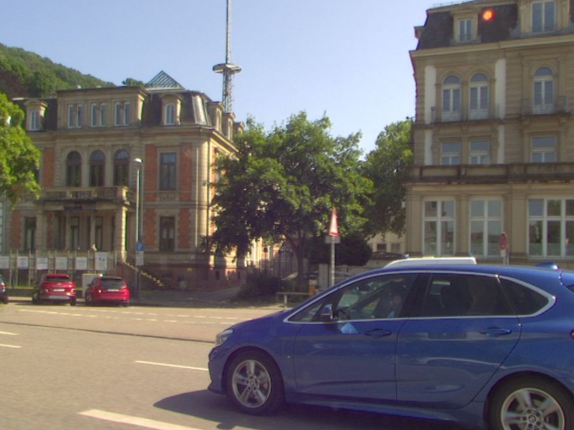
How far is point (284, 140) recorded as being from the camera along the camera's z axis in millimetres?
35211

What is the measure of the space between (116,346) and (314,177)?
2281 centimetres

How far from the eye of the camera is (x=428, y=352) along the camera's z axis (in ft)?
17.7

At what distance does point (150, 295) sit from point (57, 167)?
1312 centimetres

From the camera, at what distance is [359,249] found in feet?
220

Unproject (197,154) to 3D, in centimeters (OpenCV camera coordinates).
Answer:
(-608, -388, 4192)

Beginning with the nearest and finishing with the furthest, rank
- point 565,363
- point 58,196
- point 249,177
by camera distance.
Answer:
point 565,363
point 249,177
point 58,196

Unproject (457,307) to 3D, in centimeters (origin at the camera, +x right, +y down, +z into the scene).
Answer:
(174, 92, 643)

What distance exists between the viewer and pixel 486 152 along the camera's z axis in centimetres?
3969

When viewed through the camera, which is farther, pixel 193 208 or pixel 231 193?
pixel 193 208

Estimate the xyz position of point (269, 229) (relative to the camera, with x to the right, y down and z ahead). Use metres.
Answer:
(-0.96, 0.74, 32.77)

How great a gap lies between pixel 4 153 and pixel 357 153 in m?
18.9

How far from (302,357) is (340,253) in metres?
60.0

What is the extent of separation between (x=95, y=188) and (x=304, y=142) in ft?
46.0

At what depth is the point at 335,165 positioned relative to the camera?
3391cm

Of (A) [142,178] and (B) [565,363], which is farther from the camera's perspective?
(A) [142,178]

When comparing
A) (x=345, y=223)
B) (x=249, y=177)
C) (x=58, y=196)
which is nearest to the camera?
(x=249, y=177)

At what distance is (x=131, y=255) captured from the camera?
41.5 m

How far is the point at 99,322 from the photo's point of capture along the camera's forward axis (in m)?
17.5

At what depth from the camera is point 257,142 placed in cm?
3475

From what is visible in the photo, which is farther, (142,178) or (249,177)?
(142,178)

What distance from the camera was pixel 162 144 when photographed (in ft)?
138

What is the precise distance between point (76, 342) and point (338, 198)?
2248 cm
